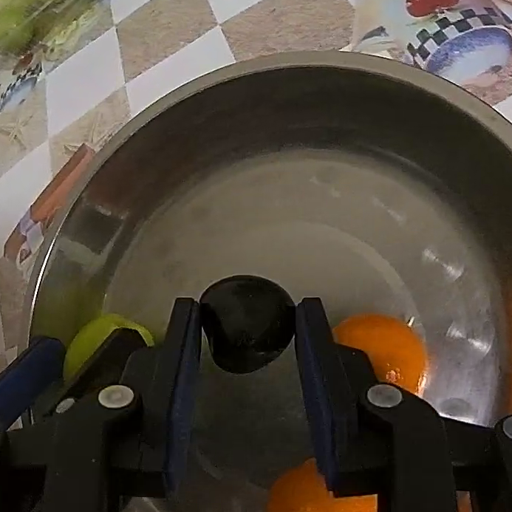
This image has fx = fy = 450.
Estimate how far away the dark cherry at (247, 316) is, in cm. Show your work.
Real span ~ 2.7 cm
Edges: (235, 275), (263, 365)
Span in the image = sqrt((263 - 235)**2 + (365 - 275)**2) = 94 px
Depth = focal length * real span / span in the image = 450 * 2.7 / 94 = 12.9 cm
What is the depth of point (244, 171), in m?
0.199
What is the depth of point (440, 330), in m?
0.144
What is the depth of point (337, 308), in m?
0.164
